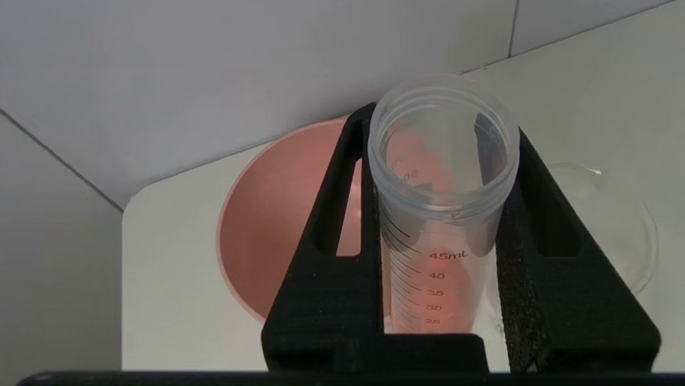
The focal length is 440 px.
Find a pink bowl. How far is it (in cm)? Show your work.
Location: (269, 199)
Endpoints: (232, 294), (298, 130)
Apparent size = √((298 − 232)² + (294 − 130)²) = 177 px
Real size ≈ 12.0 cm
Depth = focal length × real size / apparent size = 440 × 12.0 / 177 = 29.8 cm
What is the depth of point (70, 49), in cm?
28.0
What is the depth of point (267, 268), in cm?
30.8
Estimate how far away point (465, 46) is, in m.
0.42
